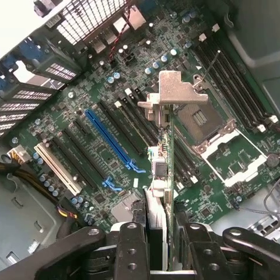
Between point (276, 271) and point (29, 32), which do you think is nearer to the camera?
point (276, 271)

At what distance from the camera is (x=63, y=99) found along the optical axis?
0.312 m

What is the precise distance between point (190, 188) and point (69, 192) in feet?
0.571

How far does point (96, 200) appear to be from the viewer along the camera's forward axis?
0.330 m

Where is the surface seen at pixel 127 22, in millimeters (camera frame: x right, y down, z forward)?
(-15, -138, 272)

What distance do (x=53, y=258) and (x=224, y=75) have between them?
29.6 cm

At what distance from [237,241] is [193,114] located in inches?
9.29

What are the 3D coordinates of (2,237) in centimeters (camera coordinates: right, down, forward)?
(-13.4, 9.5, 22.3)

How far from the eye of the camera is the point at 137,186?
0.330 metres

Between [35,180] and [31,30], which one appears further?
[35,180]

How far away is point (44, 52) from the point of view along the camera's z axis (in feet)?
0.649

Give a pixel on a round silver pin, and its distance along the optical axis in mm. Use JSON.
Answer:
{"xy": [95, 232], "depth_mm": 101}

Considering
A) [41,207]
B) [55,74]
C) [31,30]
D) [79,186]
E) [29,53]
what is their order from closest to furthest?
[31,30] < [29,53] < [55,74] < [41,207] < [79,186]

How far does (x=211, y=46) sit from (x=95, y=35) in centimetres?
15.1

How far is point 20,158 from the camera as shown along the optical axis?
0.298 m

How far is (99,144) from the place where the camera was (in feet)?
1.050

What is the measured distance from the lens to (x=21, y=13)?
0.156m

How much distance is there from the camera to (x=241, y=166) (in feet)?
1.080
